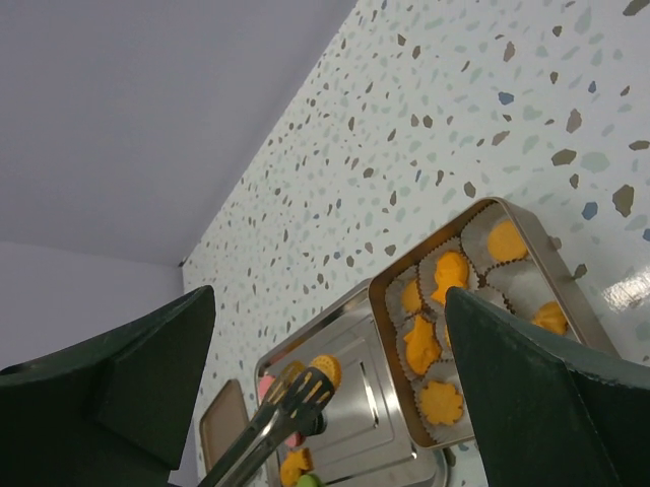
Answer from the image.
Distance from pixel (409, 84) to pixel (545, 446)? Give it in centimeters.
53.1 centimetres

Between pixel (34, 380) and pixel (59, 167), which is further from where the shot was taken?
Pixel (59, 167)

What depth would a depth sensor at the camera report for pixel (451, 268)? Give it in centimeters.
41.4 centimetres

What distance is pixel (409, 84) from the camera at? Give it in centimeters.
53.6 centimetres

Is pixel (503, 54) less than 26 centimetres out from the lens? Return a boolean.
False

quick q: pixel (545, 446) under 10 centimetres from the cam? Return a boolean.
True

